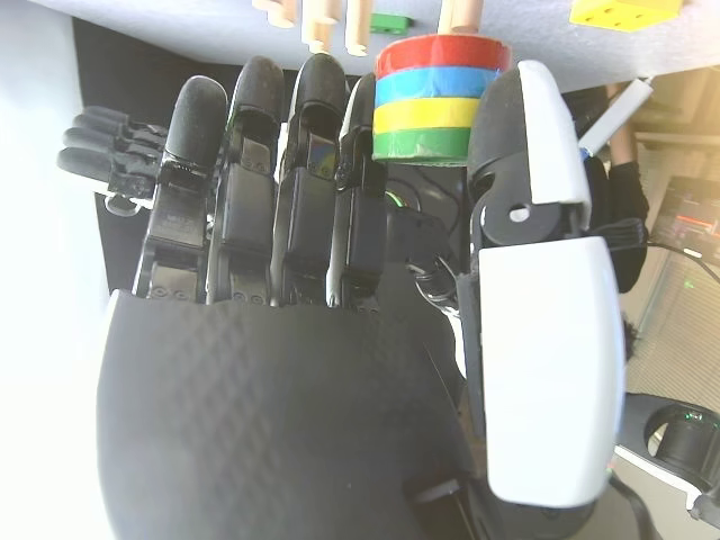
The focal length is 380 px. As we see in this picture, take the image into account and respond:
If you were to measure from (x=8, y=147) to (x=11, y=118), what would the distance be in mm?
28

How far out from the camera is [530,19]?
0.27 m

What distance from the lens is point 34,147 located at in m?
0.37

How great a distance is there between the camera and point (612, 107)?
41.8 centimetres

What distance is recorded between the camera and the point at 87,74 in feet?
1.32

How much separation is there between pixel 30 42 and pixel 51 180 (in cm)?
13.3

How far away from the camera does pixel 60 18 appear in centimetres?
36.2

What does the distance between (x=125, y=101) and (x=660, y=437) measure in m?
0.80

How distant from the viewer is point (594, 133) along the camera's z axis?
0.43 metres

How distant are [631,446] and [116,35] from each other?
820 mm

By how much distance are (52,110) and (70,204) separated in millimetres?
100

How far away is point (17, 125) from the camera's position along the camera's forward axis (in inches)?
13.91

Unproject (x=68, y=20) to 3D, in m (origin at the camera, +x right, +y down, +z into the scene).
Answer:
(-0.314, -0.285, 0.369)

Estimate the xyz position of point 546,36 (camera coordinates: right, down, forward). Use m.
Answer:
(0.145, -0.217, 0.305)

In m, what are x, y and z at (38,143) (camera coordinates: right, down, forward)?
(-0.347, -0.160, 0.376)

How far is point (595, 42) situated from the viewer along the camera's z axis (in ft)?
1.00

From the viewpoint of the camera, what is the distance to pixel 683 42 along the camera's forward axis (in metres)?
0.28
